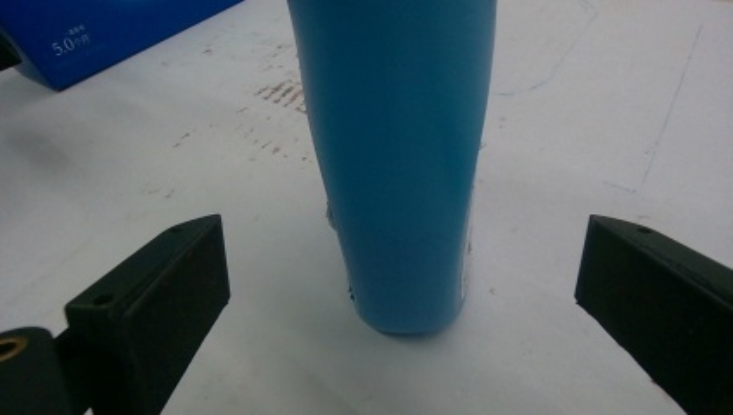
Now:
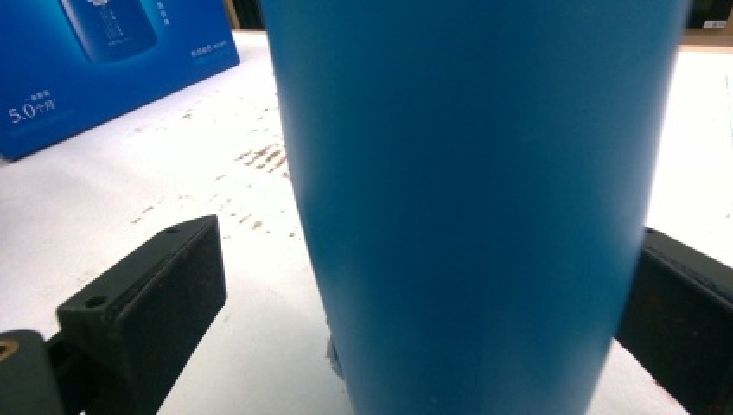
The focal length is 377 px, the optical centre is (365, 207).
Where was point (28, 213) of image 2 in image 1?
[87, 137]
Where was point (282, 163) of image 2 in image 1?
[295, 98]
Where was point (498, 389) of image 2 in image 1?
[405, 222]
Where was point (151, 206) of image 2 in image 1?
[187, 133]
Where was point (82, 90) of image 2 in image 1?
[111, 24]
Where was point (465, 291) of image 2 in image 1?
[384, 170]
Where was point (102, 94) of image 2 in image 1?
[129, 28]
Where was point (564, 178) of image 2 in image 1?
[420, 121]
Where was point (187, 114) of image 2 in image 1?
[208, 50]
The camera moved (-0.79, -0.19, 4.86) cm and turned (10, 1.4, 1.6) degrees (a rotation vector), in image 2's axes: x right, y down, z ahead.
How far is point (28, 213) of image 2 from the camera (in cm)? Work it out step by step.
In image 1: (87, 137)
Lens distortion: small
Corrected for the turn = (87, 137) rotated by (-10, -1.4, -1.6) degrees = (76, 211)
Shift in x = 76 - 28 = 48 px
Pixels from centre = 76 - 365 = -289 px
Depth = (focal length * move right - pixels from centre * move ahead) / shift = (377 * (-0.79) - (-289) * 4.86) / 48 = (-297.83 - (-1404.54)) / 48 = 1106.71 / 48 = 23.1 cm
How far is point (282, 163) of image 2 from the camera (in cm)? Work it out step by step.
In image 1: (295, 98)
Lens distortion: small
Corrected for the turn = (295, 98) rotated by (-10, -1.4, -1.6) degrees = (286, 168)
Shift in y = 168 - 163 = 5 px, too small to triangulate
Estimated depth ≈ 24.3 cm
